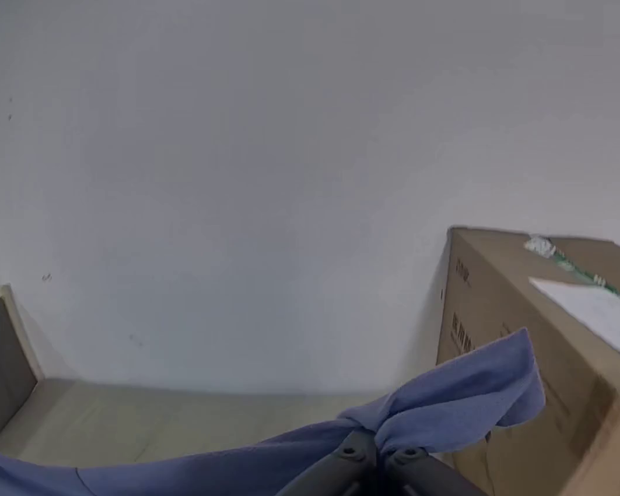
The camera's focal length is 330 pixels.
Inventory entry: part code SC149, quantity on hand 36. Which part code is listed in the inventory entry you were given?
SC149

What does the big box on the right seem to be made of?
It seems to be made of brown cardboard.

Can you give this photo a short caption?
Gripper at work beside a plain wall

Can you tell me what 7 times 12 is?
7 times 12 is 84.

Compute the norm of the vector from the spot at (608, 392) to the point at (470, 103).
0.672 metres

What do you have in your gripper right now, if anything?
I'm gripping a piece of blue cloth.

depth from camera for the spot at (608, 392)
0.208 metres

